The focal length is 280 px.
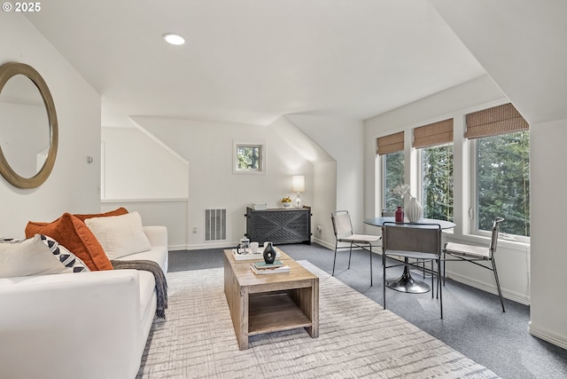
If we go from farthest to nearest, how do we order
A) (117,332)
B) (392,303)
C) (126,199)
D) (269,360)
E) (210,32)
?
(126,199) → (392,303) → (210,32) → (269,360) → (117,332)

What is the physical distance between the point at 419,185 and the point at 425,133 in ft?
2.38

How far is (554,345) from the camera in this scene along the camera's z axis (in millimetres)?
1911

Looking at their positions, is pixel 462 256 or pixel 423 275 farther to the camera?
pixel 423 275

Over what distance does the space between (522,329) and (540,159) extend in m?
1.30

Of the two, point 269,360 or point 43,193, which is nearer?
point 269,360

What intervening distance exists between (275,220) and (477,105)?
3.41 metres

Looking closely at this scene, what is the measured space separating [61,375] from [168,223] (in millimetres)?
3877

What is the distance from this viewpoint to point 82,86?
115 inches

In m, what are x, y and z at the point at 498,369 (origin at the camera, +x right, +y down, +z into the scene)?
(1.30, 1.09, 1.67)

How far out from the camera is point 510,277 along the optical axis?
2750mm

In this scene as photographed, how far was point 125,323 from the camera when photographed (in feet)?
4.40

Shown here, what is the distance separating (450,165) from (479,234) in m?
0.90

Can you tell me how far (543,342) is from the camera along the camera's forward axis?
1.96 m

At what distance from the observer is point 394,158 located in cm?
447

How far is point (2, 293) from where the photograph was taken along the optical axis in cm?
116

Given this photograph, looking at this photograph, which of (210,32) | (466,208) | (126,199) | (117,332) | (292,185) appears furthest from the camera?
(292,185)

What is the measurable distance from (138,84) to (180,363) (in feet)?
9.61

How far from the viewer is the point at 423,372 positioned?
164cm

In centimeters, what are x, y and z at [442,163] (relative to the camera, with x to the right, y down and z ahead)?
(208, -34, 362)

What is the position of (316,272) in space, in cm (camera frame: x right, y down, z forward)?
(43, 108, 358)

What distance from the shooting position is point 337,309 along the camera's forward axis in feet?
8.17

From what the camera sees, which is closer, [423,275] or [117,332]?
[117,332]
